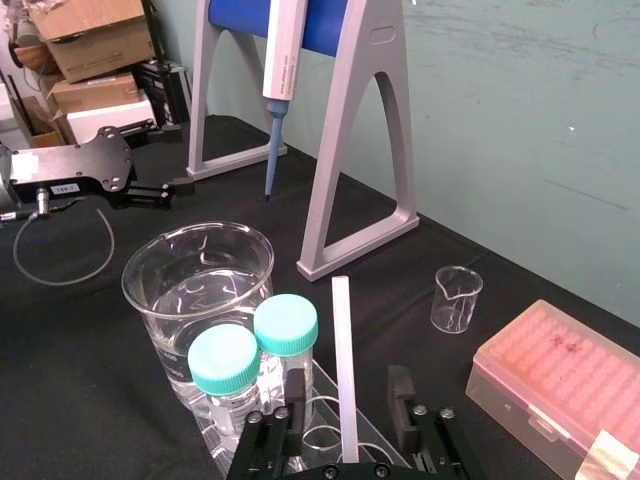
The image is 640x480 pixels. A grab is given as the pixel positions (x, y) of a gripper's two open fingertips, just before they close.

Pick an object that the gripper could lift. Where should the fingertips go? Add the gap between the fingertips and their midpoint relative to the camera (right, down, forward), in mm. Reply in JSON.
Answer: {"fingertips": [[419, 295], [487, 314]], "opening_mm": 60, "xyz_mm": [116, 53, 355]}

